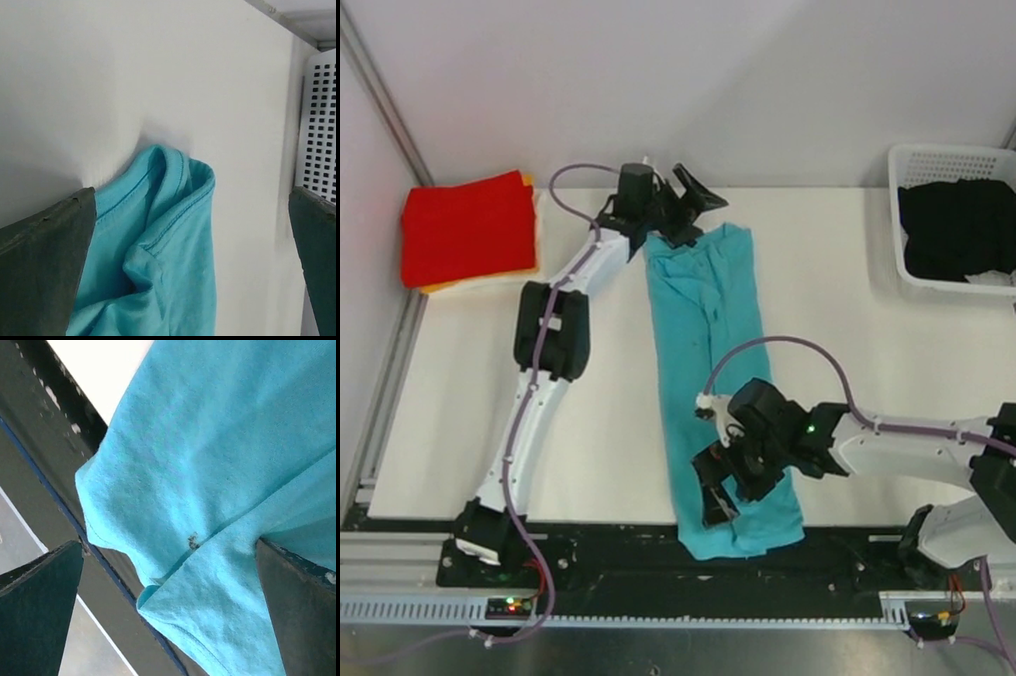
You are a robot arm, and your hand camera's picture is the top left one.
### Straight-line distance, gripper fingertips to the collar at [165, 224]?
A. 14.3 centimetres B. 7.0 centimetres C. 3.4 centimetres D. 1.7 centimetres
C

